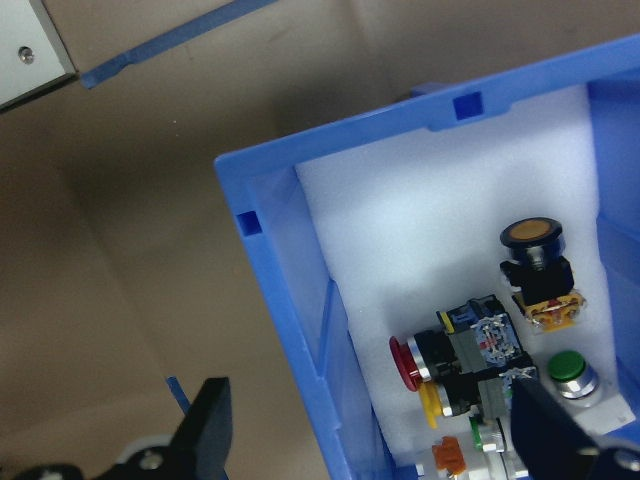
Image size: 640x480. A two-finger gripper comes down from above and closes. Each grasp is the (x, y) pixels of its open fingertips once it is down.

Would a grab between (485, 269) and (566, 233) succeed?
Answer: Yes

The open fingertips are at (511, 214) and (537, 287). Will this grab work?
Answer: No

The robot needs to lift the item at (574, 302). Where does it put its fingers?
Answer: [[487, 271], [567, 245]]

